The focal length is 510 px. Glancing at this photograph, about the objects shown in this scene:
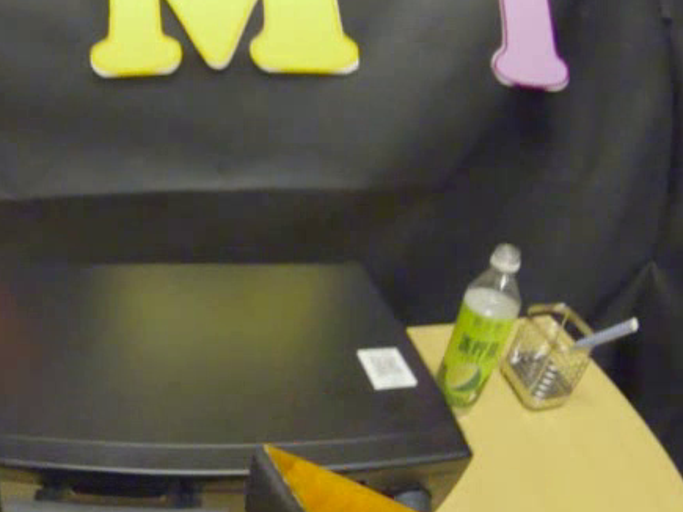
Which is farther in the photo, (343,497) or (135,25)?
(135,25)

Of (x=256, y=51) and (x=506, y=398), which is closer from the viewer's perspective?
(x=506, y=398)

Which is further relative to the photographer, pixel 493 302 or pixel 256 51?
pixel 256 51

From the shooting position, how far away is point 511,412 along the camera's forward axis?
1.726 feet

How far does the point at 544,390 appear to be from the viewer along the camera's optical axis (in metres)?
0.552

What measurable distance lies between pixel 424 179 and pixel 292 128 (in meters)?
0.263

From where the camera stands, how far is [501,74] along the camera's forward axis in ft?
2.771

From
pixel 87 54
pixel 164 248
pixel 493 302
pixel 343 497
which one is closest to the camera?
pixel 343 497

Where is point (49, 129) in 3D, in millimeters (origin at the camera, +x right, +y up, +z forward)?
(-406, 218, 620)

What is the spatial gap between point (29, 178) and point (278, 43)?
0.449 m

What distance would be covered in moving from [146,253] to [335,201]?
0.322 metres

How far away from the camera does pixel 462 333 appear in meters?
0.485

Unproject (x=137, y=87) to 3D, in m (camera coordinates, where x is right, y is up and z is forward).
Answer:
(-0.274, 0.283, 0.646)

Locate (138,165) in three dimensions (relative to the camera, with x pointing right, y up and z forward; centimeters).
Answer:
(-29.3, 15.6, 69.5)

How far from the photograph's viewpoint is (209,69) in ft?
2.209

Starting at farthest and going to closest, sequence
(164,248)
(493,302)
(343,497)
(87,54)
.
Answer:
(164,248), (87,54), (493,302), (343,497)

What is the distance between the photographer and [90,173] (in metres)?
0.671

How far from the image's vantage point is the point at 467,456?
26.2 centimetres

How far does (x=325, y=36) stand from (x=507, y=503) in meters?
0.731

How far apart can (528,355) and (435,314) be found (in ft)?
1.416

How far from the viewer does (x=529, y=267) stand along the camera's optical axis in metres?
1.089

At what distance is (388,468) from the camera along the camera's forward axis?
248 millimetres

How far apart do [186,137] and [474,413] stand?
576mm
